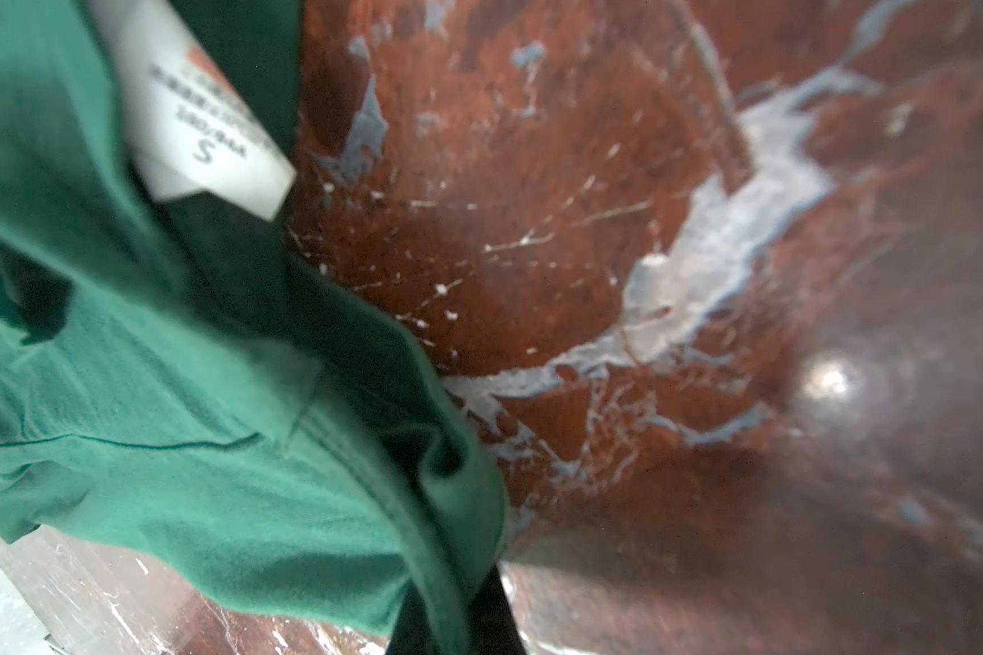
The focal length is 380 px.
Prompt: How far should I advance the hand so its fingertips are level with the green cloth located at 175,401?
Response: 1.6 cm

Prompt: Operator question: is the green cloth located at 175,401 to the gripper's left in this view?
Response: yes

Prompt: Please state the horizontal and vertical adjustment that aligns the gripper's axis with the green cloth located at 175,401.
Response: left 6.7 cm, then up 2.8 cm

